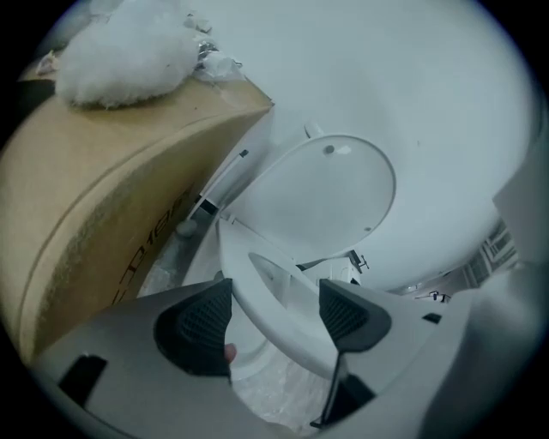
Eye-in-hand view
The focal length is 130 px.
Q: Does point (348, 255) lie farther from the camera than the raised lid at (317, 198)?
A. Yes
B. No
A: A.
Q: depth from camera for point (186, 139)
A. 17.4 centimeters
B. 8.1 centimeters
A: B.
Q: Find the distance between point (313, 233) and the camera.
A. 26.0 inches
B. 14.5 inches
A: B.
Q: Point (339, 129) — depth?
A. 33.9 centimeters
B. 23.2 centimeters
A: A.
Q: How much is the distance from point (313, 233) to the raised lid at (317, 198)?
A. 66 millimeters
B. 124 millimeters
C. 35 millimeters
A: B.
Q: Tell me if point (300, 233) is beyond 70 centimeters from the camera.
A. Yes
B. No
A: B.
